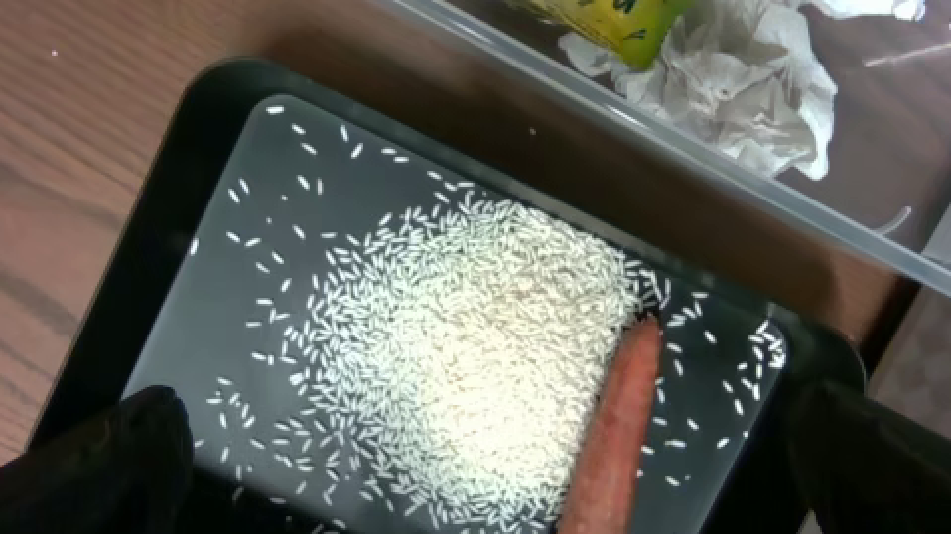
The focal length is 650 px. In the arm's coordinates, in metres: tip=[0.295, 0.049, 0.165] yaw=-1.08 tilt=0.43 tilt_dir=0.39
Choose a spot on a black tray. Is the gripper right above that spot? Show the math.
Black tray: at (151, 342)
Spot straight below the gripper: (464, 260)
Gap right in the picture: about -0.129 m
Gap up in the picture: about -0.035 m
Picture right, in the arm's axes = (cos(yaw), sin(yaw)) = (cos(-1.08), sin(-1.08)) = (0.471, -0.882)
Picture up, in the arm's axes = (-sin(yaw), cos(yaw)) = (0.882, 0.471)
Move = gap right * picture right + gap up * picture up = -0.129 * (0.471, -0.882) + (-0.035) * (0.882, 0.471) = (-0.092, 0.097) m
Goal = tip + move = (0.295, 0.049) + (-0.092, 0.097) = (0.203, 0.146) m
Distance to move = sqrt((-0.092)^2 + 0.097^2) = 0.134 m
Lined up (within 0.02 m)? 0.134 >= 0.02, so no
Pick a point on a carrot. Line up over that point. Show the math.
Carrot: at (592, 469)
Spot straight below the gripper: (464, 260)
Gap right in the picture: about 0.051 m
Gap up in the picture: about -0.081 m
Picture right, in the arm's axes = (cos(yaw), sin(yaw)) = (cos(-1.08), sin(-1.08)) = (0.471, -0.882)
Picture up, in the arm's axes = (-sin(yaw), cos(yaw)) = (0.882, 0.471)
Move = gap right * picture right + gap up * picture up = 0.051 * (0.471, -0.882) + (-0.081) * (0.882, 0.471) = (-0.047, -0.083) m
Goal = tip + move = (0.295, 0.049) + (-0.047, -0.083) = (0.248, -0.034) m
Distance to move = sqrt((-0.047)^2 + (-0.083)^2) = 0.095 m
Lined up to begin with (within 0.02 m)? 0.095 >= 0.02, so no
